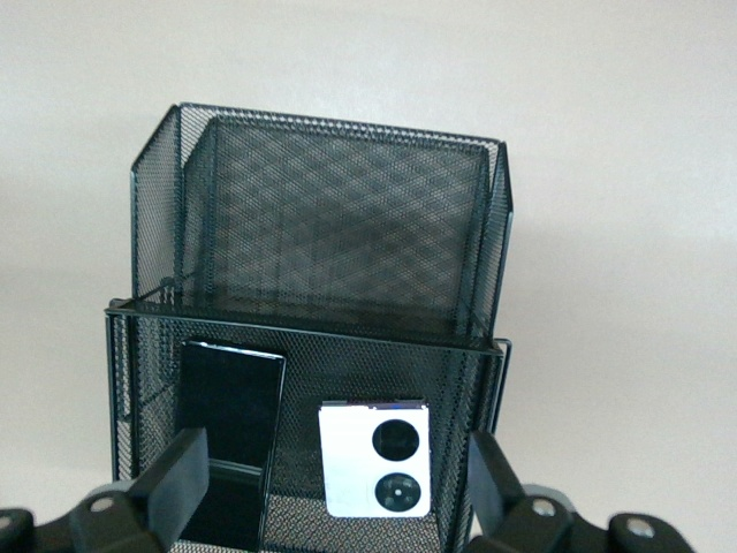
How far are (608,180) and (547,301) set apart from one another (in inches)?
4.80

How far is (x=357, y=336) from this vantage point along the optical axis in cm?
27.1

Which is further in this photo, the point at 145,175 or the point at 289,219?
the point at 289,219

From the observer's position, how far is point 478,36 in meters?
0.375

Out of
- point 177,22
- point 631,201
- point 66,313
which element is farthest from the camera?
point 66,313

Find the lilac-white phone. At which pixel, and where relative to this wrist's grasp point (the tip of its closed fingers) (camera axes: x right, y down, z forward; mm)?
(375,459), offset (14, 63, 137)

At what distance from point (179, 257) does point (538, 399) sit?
0.360 metres

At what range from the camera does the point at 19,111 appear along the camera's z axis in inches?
15.50

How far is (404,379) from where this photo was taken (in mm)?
437

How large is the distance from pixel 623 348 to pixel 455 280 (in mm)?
181

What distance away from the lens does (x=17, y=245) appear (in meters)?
0.420

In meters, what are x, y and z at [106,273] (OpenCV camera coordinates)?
(-0.254, -0.004, 0.424)

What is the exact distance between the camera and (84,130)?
39.7 cm

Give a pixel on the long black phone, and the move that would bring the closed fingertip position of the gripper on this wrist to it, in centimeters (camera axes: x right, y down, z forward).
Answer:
[229,419], offset (-8.5, 3.6, 13.8)

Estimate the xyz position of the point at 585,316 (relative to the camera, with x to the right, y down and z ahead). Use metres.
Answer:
(0.206, 0.036, 0.426)

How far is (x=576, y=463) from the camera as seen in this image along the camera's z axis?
0.459 meters

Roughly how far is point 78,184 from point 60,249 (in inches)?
2.58

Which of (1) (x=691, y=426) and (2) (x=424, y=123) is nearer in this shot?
(2) (x=424, y=123)

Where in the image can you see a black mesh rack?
(491,230)

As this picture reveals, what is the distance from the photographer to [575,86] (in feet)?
1.255
